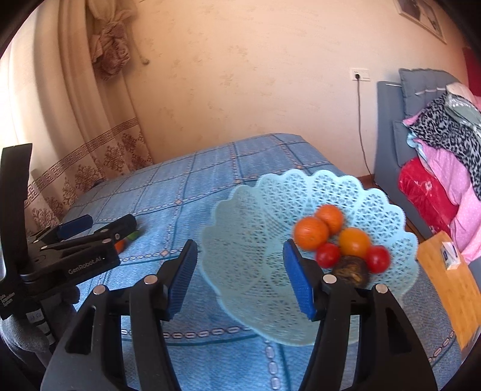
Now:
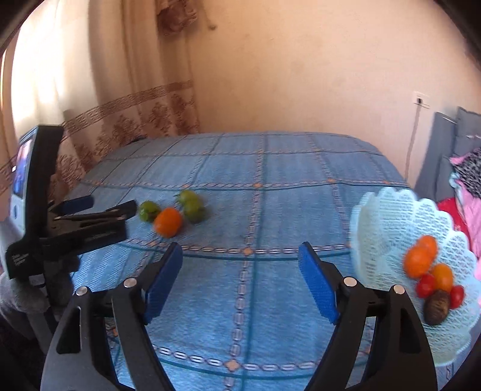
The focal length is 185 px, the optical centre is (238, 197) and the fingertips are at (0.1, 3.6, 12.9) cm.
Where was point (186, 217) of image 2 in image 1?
[126, 237]
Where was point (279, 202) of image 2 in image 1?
[191, 211]
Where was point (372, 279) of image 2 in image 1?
[261, 259]
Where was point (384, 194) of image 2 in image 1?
[261, 182]
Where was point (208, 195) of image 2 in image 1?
[143, 218]
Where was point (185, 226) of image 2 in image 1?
[127, 244]
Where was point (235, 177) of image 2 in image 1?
[163, 199]
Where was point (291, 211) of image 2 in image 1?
[198, 216]
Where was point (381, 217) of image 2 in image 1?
[267, 202]
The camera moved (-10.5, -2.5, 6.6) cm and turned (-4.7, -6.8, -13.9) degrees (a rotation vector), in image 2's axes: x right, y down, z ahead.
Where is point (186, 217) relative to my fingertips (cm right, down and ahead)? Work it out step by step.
Same point in image 1: (126, 237)
Lens distortion: too large to triangulate
Depth by eye ≈ 24.8 cm
Right of the camera ≈ -7.2 cm
Down from the camera ≈ 2.7 cm
From the fingertips = (right, down, depth) - fingertips = (-7.2, 2.7, 24.8) - (0.1, 3.6, 12.9) = (-7.3, -0.9, 11.9) cm
Between the fingers? no
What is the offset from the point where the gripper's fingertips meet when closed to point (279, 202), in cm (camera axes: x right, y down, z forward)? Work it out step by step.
Same point in image 1: (191, 211)
Lens distortion: small
Corrected for the turn = (191, 211) rotated by (4.7, 6.8, 13.9) degrees = (214, 187)
Disparity in x = 214 - 279 = -65 px
Pixels from centre = 214 - 238 = -24 px
Depth = (focal length × move right - pixels from centre × move ahead) / disparity = (185 × (-10.5) - (-24) × 6.6) / (-65) = (-1942.5 - (-158.4)) / (-65) = -1784.1 / (-65) = 27.4 cm
Right of the camera = (x - centre x) × depth / focal length = (279 - 238) × 27.4 / 185 = 6.1 cm
Down from the camera = (y - centre y) × depth / focal length = (202 - 197) × 27.4 / 185 = 0.7 cm
From the fingertips = (right, down, depth) - fingertips = (6.1, 0.7, 27.4) - (0.1, 3.6, 12.9) = (6.0, -2.9, 14.5) cm
Between the fingers? no
